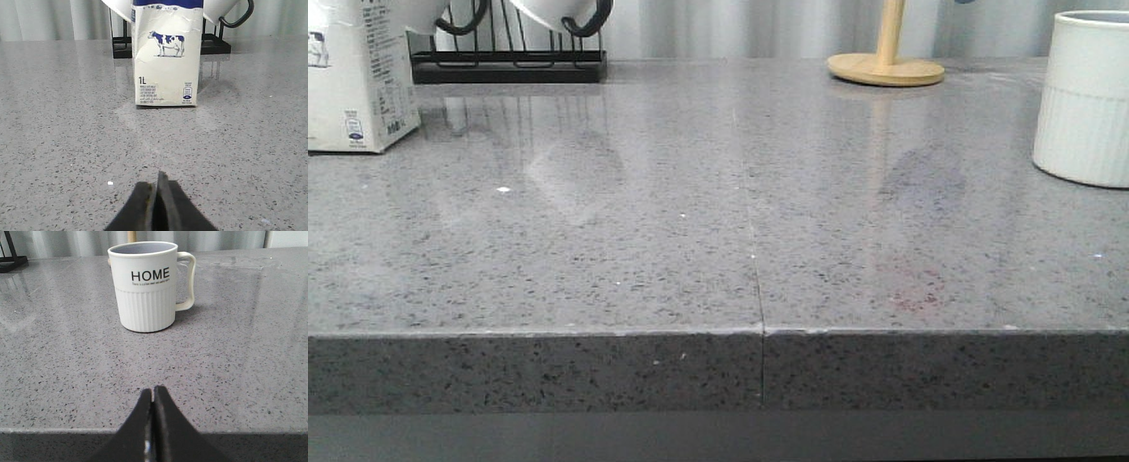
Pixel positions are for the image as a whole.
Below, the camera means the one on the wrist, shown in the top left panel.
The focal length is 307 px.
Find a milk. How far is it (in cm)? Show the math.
Position in the image: (165, 56)
Edges: (131, 50), (200, 50)
Size in the image = 200 - 131 = 69 px
Physical size ≈ 7.4 cm
Distance from the camera = focal length · physical size / size in the image = 307 · 7.4 / 69 = 32.9 cm
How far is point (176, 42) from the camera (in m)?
0.326
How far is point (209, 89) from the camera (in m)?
0.420
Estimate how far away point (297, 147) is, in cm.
28.1
